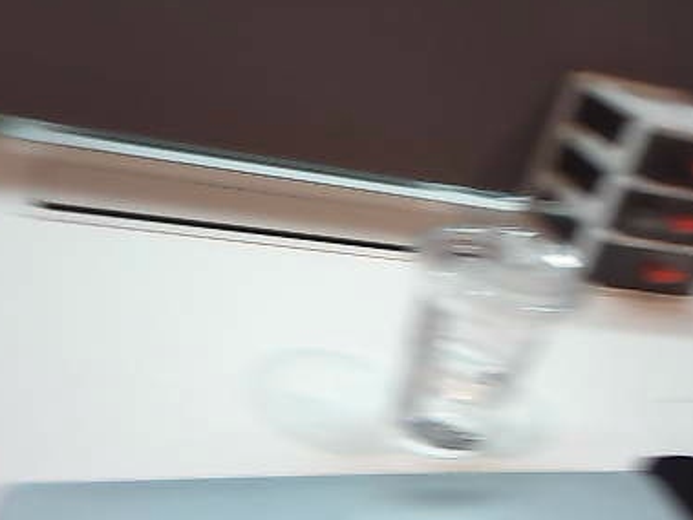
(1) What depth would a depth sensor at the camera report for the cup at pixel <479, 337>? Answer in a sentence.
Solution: In camera coordinates, the cup at pixel <479, 337> has a depth of 408 millimetres.
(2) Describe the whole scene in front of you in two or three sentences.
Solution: A clear, see-through cup stands on a white surface, with a long, thin black line or strip running across behind it. At the right is a pale gridded object with dark openings, and the background beyond is dark brown. A grey-blue band runs along the bottom, with something black in the lower right corner.
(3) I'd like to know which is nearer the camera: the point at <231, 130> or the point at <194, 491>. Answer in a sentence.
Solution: Of the point at <231, 130> and the point at <194, 491>, the lower depth value goes to the point at <194, 491>.
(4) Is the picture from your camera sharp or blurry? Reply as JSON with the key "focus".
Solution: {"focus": "blurry"}
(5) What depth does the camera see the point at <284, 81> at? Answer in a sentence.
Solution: The point at <284, 81> is at a depth of 725 millimetres.
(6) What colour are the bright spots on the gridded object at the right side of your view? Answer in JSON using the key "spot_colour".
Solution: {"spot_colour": "red"}
